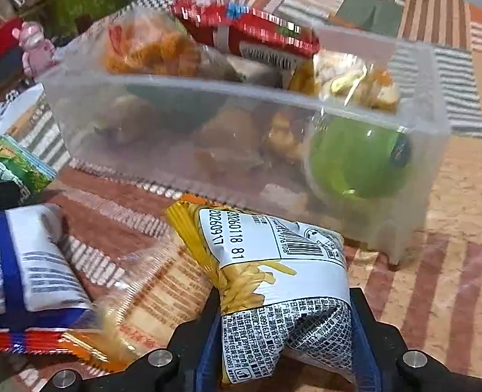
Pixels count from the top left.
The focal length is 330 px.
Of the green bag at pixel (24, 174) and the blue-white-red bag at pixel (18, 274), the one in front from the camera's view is the blue-white-red bag.
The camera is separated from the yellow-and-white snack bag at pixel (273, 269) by 10.1 cm.
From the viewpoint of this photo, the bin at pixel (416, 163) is 11.2 cm away.
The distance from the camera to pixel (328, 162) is 13.4 cm.
